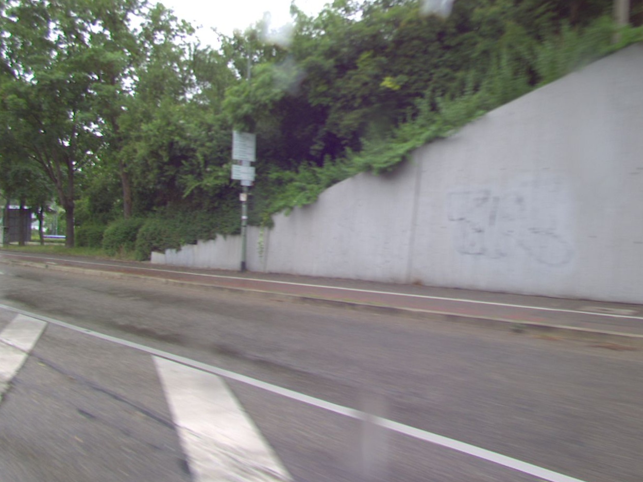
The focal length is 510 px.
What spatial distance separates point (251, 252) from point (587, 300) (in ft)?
30.9

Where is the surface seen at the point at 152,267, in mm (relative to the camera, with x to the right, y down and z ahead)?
(-6232, 927, 19272)

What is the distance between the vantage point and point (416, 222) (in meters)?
11.4

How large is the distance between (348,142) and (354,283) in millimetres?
4019

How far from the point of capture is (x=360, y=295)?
1037 cm

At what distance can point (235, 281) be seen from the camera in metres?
13.5

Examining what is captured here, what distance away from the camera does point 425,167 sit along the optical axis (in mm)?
11276

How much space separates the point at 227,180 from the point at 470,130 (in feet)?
25.5

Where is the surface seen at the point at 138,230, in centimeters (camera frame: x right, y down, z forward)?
(-810, -46, 2309)

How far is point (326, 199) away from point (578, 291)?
6.56m

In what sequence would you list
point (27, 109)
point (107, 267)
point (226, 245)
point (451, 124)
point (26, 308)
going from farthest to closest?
point (27, 109), point (107, 267), point (226, 245), point (451, 124), point (26, 308)

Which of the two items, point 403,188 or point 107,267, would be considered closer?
point 403,188

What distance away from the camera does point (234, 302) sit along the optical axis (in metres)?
10.7

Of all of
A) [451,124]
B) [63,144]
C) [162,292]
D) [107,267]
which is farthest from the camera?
[63,144]

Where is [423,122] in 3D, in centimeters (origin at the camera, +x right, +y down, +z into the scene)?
(271, -307, 1352)

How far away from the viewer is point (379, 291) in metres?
11.2

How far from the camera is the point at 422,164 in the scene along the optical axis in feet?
37.3

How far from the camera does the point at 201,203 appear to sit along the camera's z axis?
16901 millimetres

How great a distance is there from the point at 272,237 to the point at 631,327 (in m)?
9.25

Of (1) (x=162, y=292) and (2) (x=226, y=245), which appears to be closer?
(1) (x=162, y=292)

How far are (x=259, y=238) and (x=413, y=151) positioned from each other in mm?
5750

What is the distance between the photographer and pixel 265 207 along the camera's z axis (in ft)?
49.9

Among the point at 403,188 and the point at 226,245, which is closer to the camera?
the point at 403,188
